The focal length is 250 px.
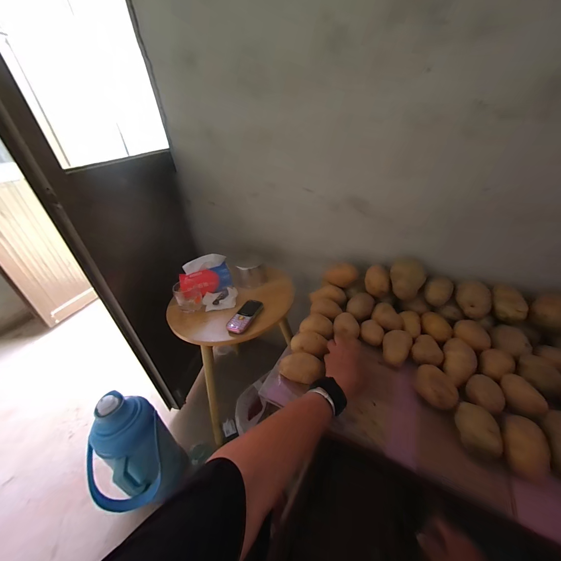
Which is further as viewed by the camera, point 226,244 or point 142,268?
point 226,244

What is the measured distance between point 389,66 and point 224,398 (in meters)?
1.276

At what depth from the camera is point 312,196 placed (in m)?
0.754

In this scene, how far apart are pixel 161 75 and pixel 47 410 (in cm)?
140.8

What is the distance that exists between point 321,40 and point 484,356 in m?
0.748

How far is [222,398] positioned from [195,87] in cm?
120.5

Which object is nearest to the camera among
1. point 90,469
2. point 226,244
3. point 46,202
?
point 46,202

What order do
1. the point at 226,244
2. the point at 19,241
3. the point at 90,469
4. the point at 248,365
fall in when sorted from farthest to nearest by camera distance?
1. the point at 19,241
2. the point at 248,365
3. the point at 226,244
4. the point at 90,469

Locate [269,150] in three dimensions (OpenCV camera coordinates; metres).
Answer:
(-0.034, -0.400, 0.754)

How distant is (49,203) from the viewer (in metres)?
0.540

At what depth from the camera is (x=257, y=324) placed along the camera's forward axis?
2.088 feet

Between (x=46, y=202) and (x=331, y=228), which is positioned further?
(x=331, y=228)

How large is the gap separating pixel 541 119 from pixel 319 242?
1.750 ft

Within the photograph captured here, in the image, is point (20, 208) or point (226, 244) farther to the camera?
point (20, 208)

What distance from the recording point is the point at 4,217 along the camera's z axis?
1256 mm

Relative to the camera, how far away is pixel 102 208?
0.678 m

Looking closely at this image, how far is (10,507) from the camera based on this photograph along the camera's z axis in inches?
31.07

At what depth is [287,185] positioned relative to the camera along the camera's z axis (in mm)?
780

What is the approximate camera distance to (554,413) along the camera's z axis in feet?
1.248

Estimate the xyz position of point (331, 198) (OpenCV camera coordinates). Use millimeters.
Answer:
(149, -242, 721)

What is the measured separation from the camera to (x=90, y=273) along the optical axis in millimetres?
637

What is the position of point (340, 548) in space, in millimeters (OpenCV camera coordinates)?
(149, 662, 605)

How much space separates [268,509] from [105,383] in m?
1.224
